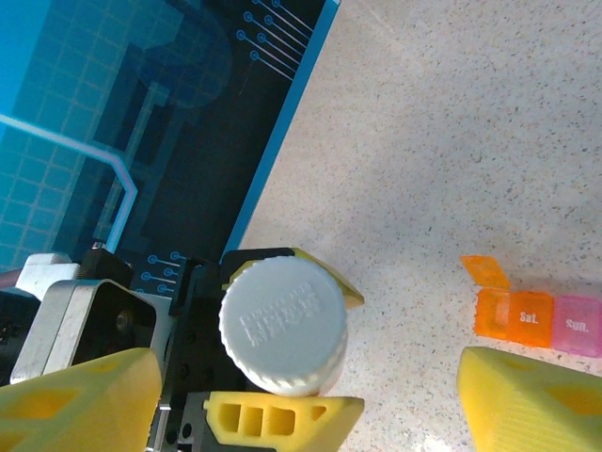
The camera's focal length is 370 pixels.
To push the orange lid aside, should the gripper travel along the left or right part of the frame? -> right
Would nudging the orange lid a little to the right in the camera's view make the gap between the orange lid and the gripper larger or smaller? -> larger
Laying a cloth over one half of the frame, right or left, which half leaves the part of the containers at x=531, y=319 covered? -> right
